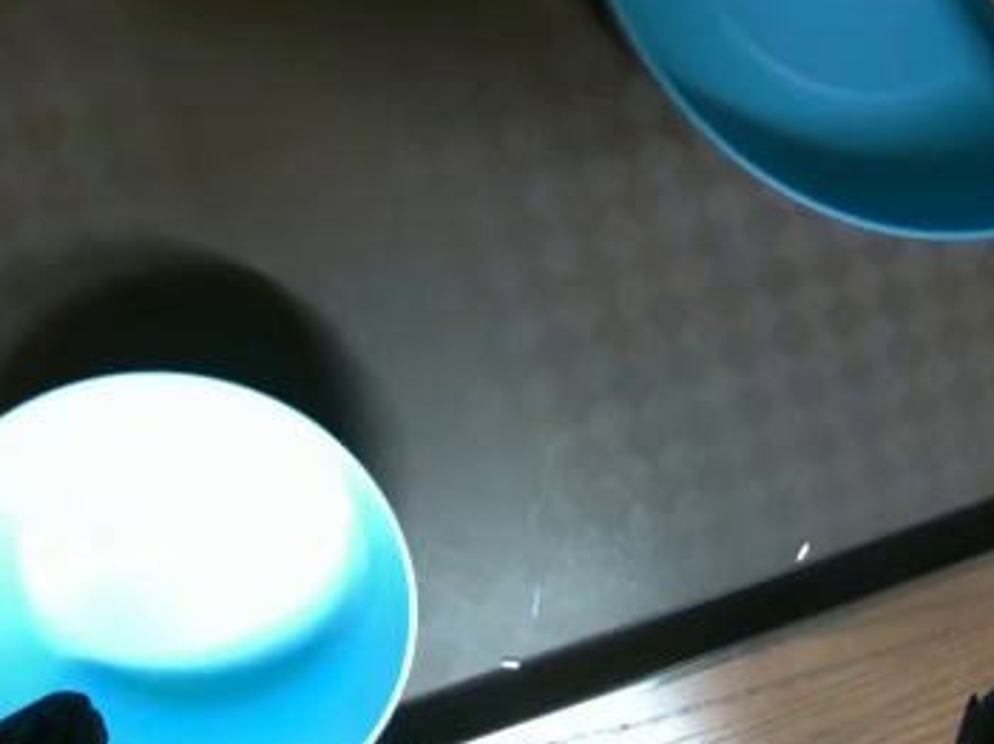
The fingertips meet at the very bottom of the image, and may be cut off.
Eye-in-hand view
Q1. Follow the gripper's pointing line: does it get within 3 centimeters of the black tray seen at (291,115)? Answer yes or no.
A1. no

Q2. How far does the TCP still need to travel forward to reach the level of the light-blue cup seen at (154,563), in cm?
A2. 14.4 centimeters

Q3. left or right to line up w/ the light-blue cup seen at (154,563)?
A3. left

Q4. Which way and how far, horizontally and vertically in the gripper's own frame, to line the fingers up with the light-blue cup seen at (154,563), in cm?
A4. left 10.5 centimeters and down 8.0 centimeters

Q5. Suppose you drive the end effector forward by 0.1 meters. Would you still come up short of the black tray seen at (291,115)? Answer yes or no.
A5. yes

